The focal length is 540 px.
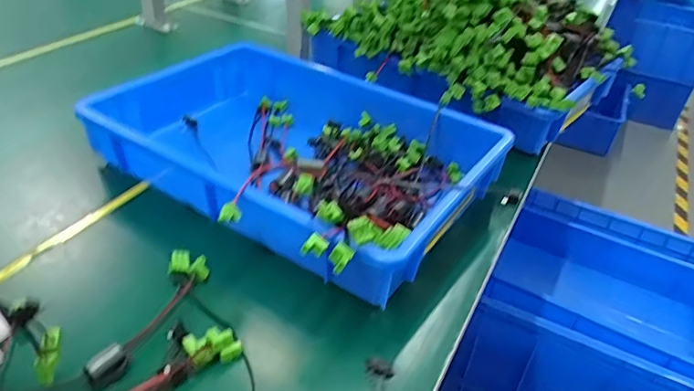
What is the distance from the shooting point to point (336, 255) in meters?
0.43

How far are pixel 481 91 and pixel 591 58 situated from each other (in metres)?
0.30

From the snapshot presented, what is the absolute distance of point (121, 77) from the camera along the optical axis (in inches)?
43.00

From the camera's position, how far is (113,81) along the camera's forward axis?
1091 mm

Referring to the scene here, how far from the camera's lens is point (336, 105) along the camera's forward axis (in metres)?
0.77

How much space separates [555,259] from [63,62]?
3.434 feet

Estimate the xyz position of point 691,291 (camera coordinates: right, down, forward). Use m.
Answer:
(0.666, 0.186, 1.051)

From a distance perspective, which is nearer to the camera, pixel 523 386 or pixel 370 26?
pixel 370 26

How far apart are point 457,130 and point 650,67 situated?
72.63 inches

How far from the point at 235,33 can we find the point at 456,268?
0.70 m

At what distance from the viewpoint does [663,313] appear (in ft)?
3.41

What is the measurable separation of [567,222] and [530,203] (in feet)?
0.28

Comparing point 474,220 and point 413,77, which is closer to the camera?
point 474,220

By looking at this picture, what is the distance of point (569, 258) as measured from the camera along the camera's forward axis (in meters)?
1.12

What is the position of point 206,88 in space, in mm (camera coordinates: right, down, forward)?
(-199, -152, 772)

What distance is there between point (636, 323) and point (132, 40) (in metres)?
1.07

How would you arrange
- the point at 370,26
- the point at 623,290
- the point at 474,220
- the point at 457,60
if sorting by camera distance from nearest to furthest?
the point at 474,220 → the point at 457,60 → the point at 370,26 → the point at 623,290

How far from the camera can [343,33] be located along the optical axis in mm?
808

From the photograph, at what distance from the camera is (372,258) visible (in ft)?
1.45

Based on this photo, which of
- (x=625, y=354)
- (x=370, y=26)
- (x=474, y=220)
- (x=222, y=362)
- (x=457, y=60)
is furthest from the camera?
(x=625, y=354)

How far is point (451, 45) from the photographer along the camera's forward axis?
2.322ft

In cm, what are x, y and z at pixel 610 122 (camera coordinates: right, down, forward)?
(102.2, -28.2, 211.0)
